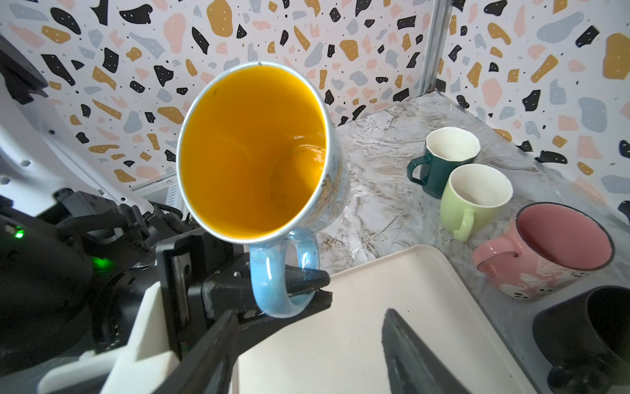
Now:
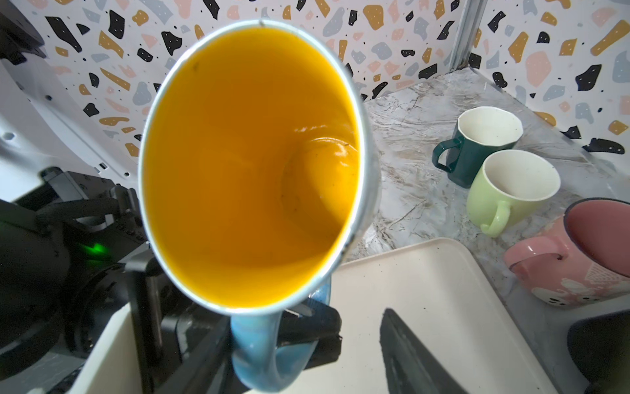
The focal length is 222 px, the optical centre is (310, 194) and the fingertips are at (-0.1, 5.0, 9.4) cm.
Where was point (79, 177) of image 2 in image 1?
[89, 196]
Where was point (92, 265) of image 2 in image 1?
[106, 272]
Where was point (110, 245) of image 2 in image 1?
[119, 256]
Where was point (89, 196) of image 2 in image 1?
[99, 213]
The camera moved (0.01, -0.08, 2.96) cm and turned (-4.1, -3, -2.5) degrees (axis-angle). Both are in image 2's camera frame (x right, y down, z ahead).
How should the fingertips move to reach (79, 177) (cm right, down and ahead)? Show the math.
Match in image 1: (89, 196)
Lens distortion: small
Without the rotation = (89, 196) rotated by (4.1, 3, 2.5) degrees = (111, 171)
Shift in x = 111 - 79 = 32 px
Pixels from centre = 111 - 310 = -199 px
Depth = (focal length * move right - pixels from centre * move ahead) / shift = (222 * 0.01 - (-199) * 2.96) / 32 = (2.22 - (-589.04)) / 32 = 591.26 / 32 = 18.5 cm
Right of the camera = (x - centre x) * depth / focal length = (79 - 310) * 18.5 / 222 = -19.2 cm
Down from the camera = (y - centre y) * depth / focal length = (177 - 194) * 18.5 / 222 = -1.4 cm
Offset = (right, down, depth) - fingertips = (-19.2, -1.4, 18.5) - (-0.1, 5.0, 9.4) = (-19.1, -6.4, 9.1) cm
Between the fingers? no
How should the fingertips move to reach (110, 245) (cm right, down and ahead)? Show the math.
Match in image 1: (119, 256)
Lens distortion: small
Without the rotation = (119, 256) rotated by (4.1, 3, 2.5) degrees = (139, 229)
Shift in x = 139 - 110 = 29 px
Pixels from centre = 139 - 310 = -171 px
Depth = (focal length * move right - pixels from centre * move ahead) / shift = (222 * 0.01 - (-171) * 2.96) / 29 = (2.22 - (-506.16)) / 29 = 508.38 / 29 = 17.5 cm
Right of the camera: about -15.8 cm
Down from the camera: about 3.8 cm
Offset = (right, down, depth) - fingertips = (-15.8, 3.8, 17.5) - (-0.1, 5.0, 9.4) = (-15.7, -1.2, 8.1) cm
Between the fingers? no
